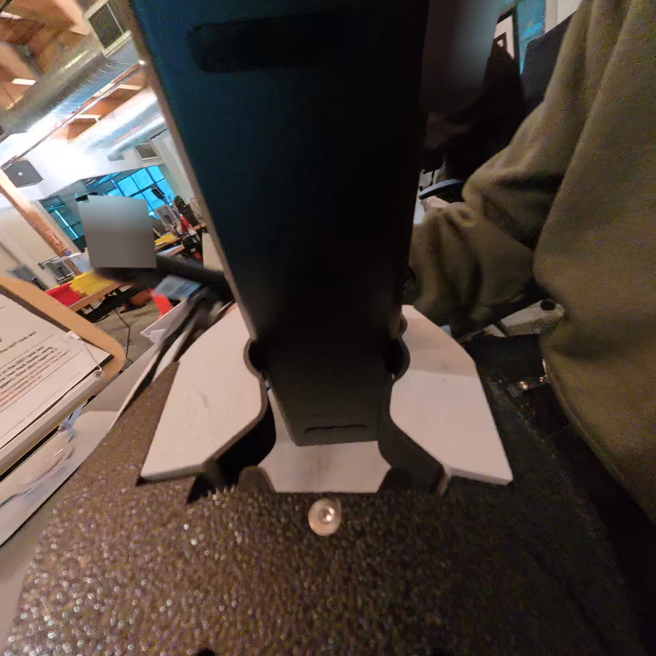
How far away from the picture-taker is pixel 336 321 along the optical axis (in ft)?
0.275

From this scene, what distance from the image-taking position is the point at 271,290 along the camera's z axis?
0.076 meters

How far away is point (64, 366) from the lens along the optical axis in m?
0.427

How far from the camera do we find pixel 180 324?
243mm

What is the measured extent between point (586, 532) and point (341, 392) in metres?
0.071

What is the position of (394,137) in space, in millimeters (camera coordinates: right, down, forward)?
(13, -37, 54)

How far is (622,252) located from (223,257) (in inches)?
10.71

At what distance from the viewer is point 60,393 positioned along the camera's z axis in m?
0.405

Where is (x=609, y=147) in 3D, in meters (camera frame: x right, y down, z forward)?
(0.195, -0.125, 0.191)

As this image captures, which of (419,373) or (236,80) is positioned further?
(419,373)

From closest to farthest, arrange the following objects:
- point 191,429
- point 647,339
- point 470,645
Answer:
point 470,645 < point 191,429 < point 647,339

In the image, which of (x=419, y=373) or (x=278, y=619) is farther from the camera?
(x=419, y=373)

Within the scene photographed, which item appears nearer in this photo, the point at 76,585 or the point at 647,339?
the point at 76,585

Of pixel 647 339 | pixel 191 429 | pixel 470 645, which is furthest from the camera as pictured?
pixel 647 339

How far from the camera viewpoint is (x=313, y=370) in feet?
0.323

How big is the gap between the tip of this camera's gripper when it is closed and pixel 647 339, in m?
0.223

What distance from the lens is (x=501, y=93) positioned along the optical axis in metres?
0.724

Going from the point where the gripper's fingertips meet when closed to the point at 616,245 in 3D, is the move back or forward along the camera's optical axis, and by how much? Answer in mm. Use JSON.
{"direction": "forward", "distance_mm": 57}

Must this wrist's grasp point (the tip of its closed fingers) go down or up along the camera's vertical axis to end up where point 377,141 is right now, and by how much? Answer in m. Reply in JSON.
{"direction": "up", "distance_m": 0.026}

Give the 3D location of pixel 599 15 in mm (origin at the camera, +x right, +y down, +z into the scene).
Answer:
(193, -223, 196)

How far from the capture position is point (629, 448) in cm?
19.0

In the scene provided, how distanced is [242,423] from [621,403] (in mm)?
271

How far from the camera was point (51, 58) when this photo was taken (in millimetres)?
3711

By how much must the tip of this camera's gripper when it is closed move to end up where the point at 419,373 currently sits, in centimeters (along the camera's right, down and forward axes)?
(2.8, 2.5, -5.8)

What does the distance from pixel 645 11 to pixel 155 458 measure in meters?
0.322

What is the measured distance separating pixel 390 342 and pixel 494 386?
0.033m

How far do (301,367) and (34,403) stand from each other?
49.6 centimetres
